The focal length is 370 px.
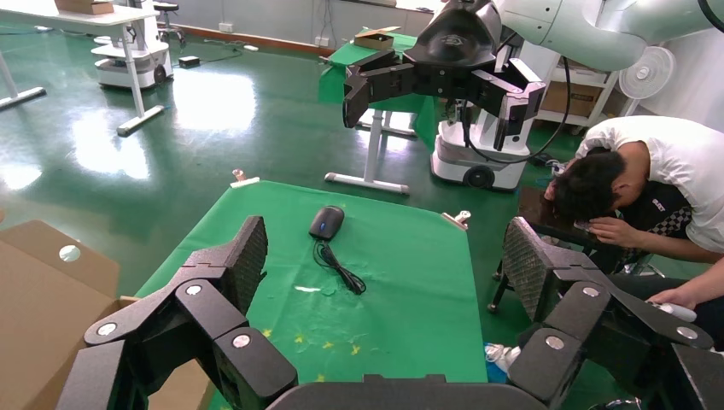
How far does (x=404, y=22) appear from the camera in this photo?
4233mm

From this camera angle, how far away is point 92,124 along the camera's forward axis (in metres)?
2.713

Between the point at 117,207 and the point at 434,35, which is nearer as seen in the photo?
the point at 434,35

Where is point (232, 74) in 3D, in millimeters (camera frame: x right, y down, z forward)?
(-1389, -1439, 3946)

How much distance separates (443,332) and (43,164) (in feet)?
8.580

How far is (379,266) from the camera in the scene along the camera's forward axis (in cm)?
78.2

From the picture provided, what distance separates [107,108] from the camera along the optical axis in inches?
116.06

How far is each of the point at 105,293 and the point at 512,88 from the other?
0.648m

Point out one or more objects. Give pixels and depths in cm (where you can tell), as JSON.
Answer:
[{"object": "white shirt", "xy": [696, 162]}, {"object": "mouse", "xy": [325, 222], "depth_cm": 85.9}]

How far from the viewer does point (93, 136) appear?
2.548 meters

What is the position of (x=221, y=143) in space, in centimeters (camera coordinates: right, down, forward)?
(-100.3, -47.3, 263.2)

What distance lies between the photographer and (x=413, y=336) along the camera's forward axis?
2.099 ft

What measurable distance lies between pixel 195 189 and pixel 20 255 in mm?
1652

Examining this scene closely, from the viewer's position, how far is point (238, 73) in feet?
13.131

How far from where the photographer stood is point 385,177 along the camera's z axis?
2.561 m

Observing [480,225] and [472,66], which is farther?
[480,225]

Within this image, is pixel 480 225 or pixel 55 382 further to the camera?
pixel 480 225

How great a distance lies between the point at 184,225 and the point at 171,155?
0.791 m
